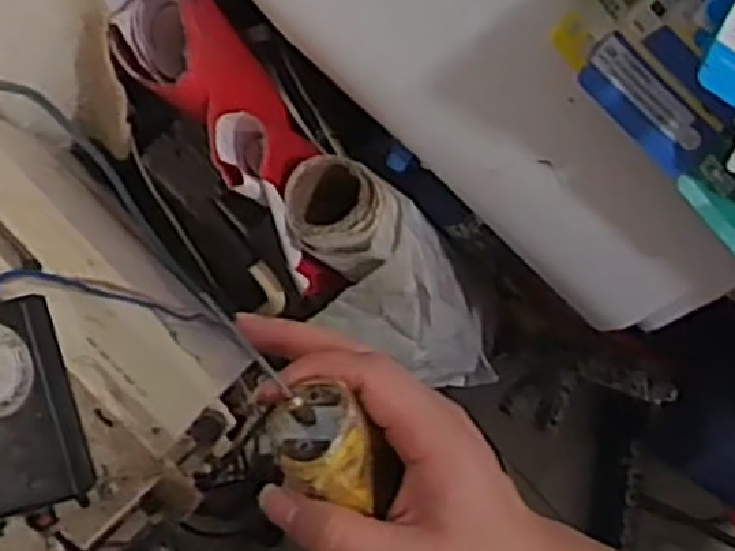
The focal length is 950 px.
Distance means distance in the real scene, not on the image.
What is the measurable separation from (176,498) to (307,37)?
21.88 inches

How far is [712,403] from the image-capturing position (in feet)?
3.648

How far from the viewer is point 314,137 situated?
1057mm

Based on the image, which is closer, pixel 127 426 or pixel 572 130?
pixel 127 426

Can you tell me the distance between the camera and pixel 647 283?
94.4 cm

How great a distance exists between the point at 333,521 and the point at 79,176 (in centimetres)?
76.4

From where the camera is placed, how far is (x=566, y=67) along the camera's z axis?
2.808ft

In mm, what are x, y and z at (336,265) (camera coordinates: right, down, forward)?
(-33, -11, 992)

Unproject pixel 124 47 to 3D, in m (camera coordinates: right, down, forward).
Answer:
(-0.243, -0.228, 0.956)

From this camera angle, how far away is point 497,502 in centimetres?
39.0

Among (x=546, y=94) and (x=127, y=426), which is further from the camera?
(x=546, y=94)

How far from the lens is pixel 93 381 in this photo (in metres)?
0.449

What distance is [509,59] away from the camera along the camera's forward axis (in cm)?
88.9

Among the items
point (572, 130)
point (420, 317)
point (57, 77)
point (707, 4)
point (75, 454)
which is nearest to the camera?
point (75, 454)

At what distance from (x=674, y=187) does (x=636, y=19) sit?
0.148 metres

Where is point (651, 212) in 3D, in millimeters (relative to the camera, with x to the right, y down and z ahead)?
(260, -58, 867)

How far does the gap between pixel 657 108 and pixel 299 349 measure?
50.9cm

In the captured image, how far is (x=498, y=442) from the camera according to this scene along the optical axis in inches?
60.22

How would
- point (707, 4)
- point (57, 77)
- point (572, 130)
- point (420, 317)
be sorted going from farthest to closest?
point (420, 317) → point (57, 77) → point (572, 130) → point (707, 4)

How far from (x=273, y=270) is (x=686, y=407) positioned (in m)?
0.499

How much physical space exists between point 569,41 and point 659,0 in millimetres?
83

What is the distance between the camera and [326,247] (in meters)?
0.968
